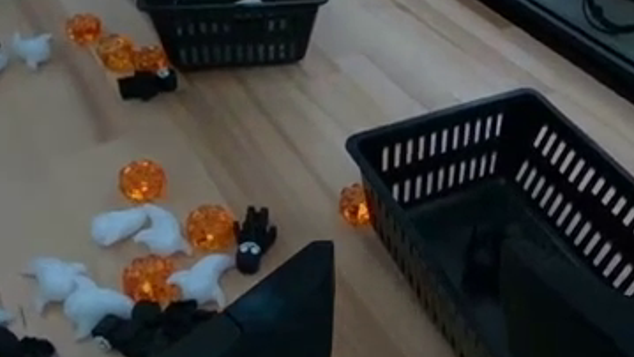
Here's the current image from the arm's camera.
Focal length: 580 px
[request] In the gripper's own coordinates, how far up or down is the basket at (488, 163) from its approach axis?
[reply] down 5.6 centimetres
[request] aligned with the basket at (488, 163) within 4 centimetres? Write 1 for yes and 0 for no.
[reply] 0
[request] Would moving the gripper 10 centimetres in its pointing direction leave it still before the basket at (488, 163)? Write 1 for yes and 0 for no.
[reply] 1
